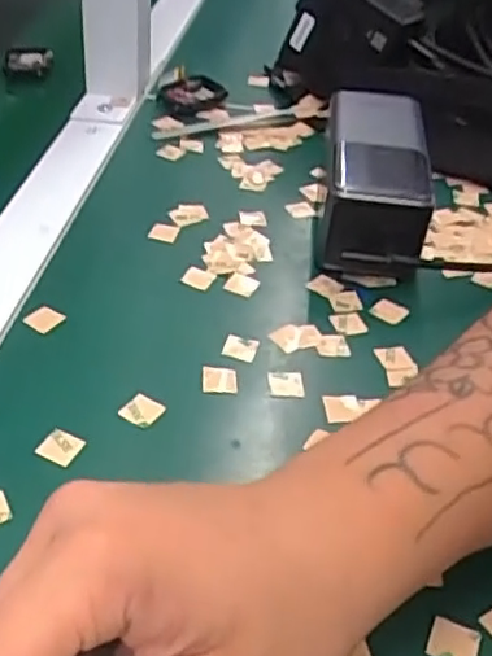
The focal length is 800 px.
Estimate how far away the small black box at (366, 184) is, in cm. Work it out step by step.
Endpoints: (387, 93), (366, 276)
Physical span ~ 10.4 cm
Span in the image = sqrt((387 - 366)**2 + (276 - 93)**2) = 184 px
Depth = focal length * physical span / span in the image = 800 * 10.4 / 184 = 45.2 cm
